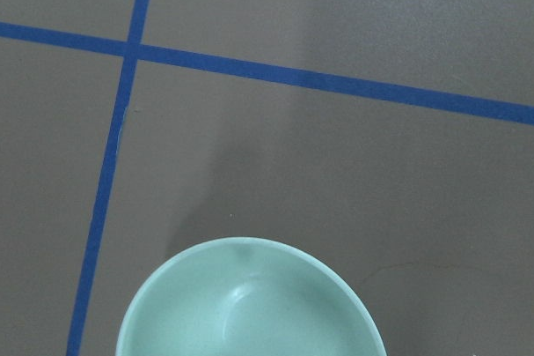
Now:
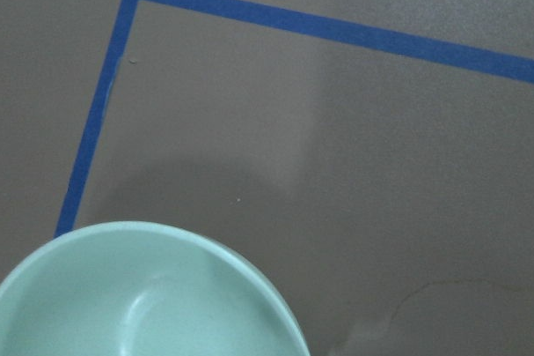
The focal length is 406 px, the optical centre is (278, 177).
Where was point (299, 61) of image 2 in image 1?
[270, 103]
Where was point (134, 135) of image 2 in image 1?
[143, 169]
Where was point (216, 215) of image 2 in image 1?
[215, 228]
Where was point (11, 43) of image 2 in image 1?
[34, 100]
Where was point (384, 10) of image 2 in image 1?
[332, 60]
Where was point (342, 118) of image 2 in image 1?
[306, 146]
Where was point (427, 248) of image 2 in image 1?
[377, 241]
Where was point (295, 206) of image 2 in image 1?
[275, 217]
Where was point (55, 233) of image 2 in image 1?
[86, 253]
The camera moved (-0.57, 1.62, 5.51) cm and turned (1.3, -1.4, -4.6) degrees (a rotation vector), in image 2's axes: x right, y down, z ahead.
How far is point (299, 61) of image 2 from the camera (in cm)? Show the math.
Same point in image 1: (270, 103)
Lens distortion: small
Corrected for the turn = (270, 103) rotated by (-1.3, 1.4, 4.6) degrees = (285, 112)
Disparity in y = 112 − 61 = 51 px
Pixels from centre = 112 − 177 = -65 px
Depth = (focal length × move down − pixels from centre × move ahead) ÷ disparity = (406 × 1.62 − (-65) × 5.51) ÷ 51 = (657.72 − (-358.15)) ÷ 51 = 1015.87 ÷ 51 = 19.9 cm
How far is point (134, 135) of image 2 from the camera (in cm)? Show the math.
Same point in image 1: (143, 169)
Lens distortion: small
Corrected for the turn = (143, 169) rotated by (-1.3, 1.4, 4.6) degrees = (155, 168)
Disparity in y = 168 − 135 = 33 px
Pixels from centre = 168 − 177 = -9 px
Depth = (focal length × move down − pixels from centre × move ahead) ÷ disparity = (406 × 1.62 − (-9) × 5.51) ÷ 33 = (657.72 − (-49.59)) ÷ 33 = 707.31 ÷ 33 = 21.4 cm
